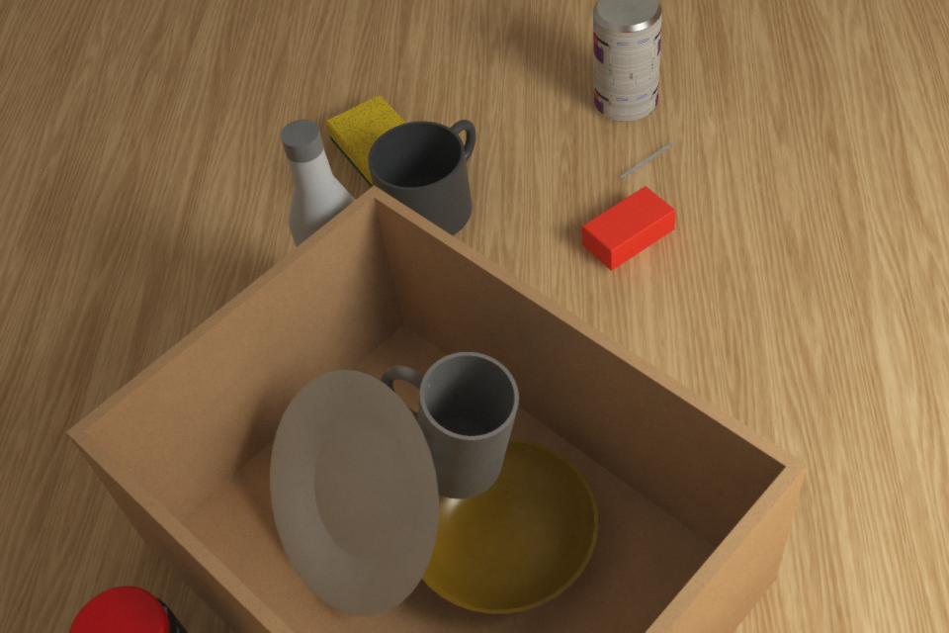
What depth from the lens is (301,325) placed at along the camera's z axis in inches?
35.97

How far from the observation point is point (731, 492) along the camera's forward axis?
79.2cm

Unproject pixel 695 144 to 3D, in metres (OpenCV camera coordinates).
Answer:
(0.222, -0.172, 1.138)

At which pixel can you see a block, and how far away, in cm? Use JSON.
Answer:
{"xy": [628, 227], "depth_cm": 104.0}

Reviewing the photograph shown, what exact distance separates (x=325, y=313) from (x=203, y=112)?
0.419 metres

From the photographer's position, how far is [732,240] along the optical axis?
1057 mm

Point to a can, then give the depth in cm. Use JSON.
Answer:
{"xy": [627, 57], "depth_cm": 109.7}

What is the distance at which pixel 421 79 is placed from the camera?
1238 millimetres

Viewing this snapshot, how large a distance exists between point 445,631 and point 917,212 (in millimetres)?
587

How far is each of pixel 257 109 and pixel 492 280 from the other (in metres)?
0.505

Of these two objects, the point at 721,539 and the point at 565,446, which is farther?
the point at 565,446

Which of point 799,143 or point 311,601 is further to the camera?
point 799,143

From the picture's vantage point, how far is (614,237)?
1.035 m

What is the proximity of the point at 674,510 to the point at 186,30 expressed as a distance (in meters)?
0.830

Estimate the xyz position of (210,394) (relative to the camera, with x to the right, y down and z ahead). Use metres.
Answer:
(-0.203, 0.060, 0.870)

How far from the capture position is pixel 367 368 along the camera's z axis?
1.003 metres

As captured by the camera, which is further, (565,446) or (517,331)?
(565,446)

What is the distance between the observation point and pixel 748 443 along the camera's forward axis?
73.3 cm

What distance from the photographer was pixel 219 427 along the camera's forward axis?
90.1 centimetres
